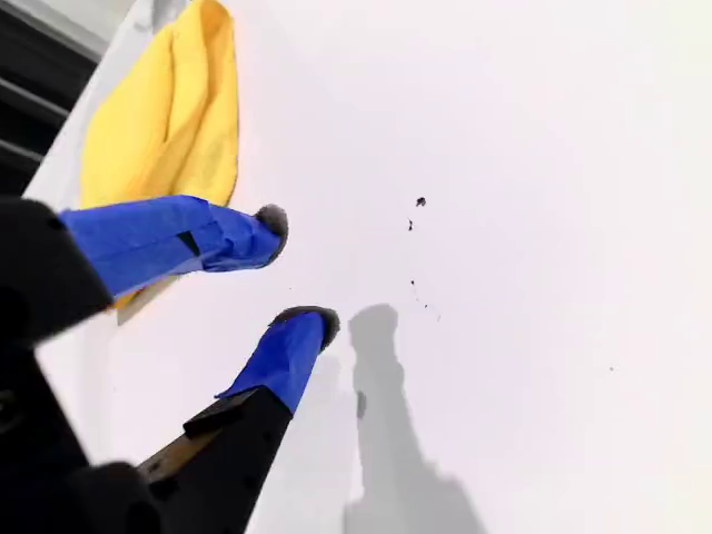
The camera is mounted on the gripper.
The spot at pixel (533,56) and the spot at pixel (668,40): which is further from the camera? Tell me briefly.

The spot at pixel (533,56) lies farther out.

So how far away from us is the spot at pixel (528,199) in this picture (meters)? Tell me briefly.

0.140 metres, roughly.

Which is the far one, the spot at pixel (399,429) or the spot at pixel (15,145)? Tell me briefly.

The spot at pixel (15,145) sits farther back.

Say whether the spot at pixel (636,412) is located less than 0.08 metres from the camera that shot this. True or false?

False.

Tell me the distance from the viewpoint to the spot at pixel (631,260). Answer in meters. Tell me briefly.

0.117 metres, roughly.

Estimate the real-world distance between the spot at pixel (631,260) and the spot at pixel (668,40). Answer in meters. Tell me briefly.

The distance is about 0.056 metres.

